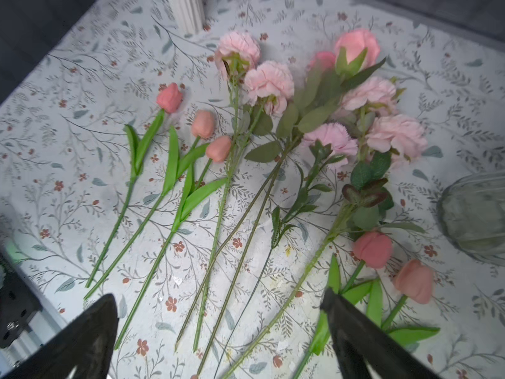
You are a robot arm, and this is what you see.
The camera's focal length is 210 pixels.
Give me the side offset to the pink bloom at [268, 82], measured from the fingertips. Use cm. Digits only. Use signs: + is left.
-6.3

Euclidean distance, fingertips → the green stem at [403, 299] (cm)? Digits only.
29.1

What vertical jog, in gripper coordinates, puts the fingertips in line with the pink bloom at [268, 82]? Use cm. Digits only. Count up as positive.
7.5

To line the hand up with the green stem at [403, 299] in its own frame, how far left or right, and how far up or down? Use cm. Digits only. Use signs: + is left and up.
[-22.1, -14.8]

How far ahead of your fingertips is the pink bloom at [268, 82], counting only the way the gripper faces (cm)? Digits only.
28.6

